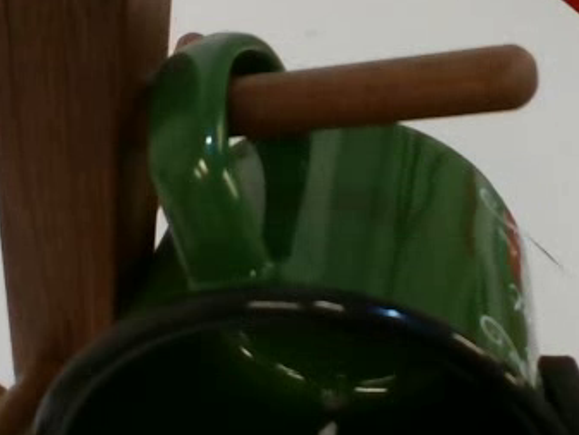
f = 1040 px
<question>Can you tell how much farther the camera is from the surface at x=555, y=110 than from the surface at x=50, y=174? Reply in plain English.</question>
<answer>Around 43.4 cm deeper.</answer>
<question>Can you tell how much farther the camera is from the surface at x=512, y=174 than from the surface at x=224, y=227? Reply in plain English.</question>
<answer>Around 42.2 cm deeper.</answer>
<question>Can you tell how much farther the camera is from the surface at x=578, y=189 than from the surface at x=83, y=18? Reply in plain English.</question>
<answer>Around 42.0 cm deeper.</answer>
